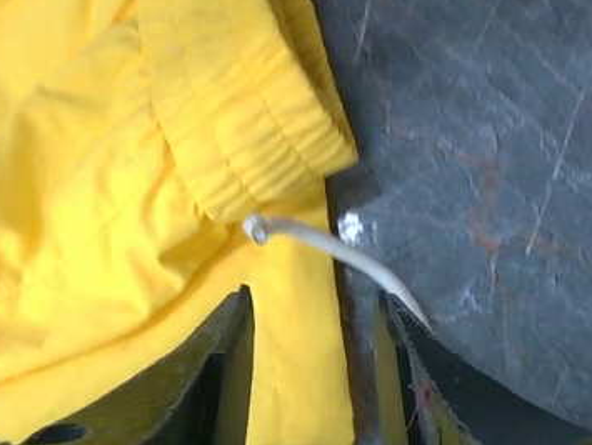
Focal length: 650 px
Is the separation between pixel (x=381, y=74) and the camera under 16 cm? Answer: Nope.
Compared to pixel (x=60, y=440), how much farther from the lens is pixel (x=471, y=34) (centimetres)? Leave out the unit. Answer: 15.1
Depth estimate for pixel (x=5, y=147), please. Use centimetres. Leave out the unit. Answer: 22.0
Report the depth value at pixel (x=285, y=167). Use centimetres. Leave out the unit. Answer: 19.0
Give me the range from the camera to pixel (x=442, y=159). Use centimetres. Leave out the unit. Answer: 21.7
